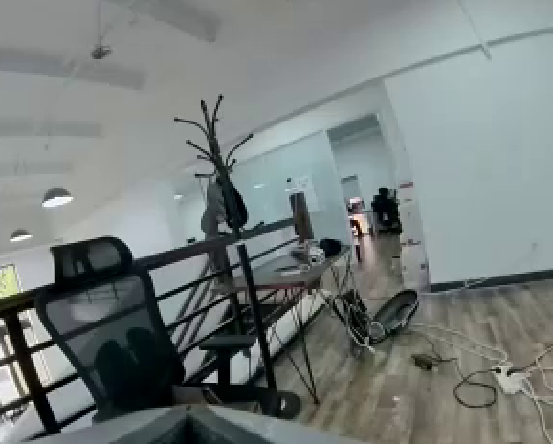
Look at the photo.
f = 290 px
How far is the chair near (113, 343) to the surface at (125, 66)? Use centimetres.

Just about 390 cm.

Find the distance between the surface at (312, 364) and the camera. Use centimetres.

Somewhere near 195 cm.

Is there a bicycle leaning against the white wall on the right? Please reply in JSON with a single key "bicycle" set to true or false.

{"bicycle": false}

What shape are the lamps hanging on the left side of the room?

Dome-shaped

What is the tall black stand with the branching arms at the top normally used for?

Hanging coats and bags

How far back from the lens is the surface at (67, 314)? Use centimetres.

74 cm, roughly.

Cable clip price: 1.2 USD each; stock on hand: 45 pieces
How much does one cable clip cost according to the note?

One cable clip costs 1.2 USD.

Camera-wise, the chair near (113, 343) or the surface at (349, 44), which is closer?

the chair near (113, 343)

